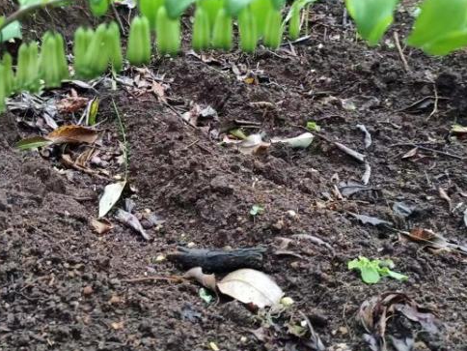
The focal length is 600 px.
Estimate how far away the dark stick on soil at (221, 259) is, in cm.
49.9
